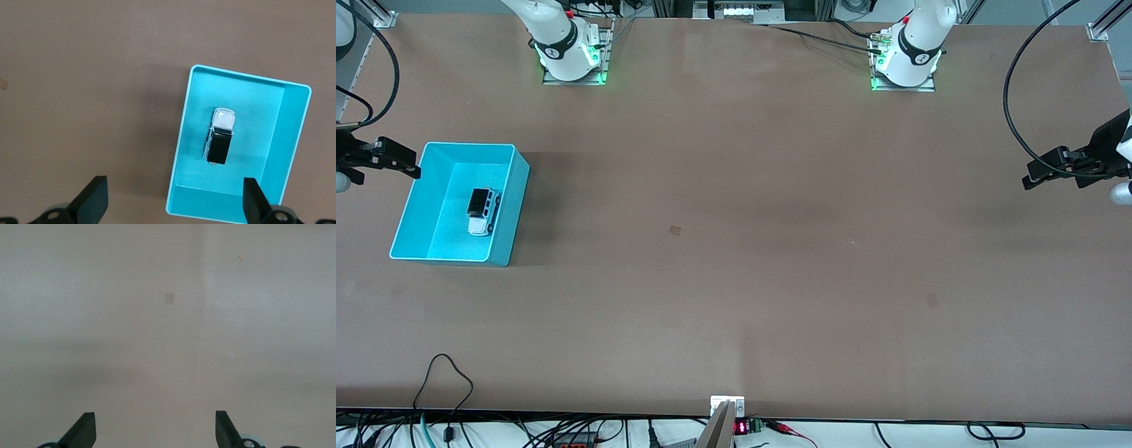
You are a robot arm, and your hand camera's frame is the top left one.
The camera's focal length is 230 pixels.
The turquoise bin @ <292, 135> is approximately 0.259 metres in width.
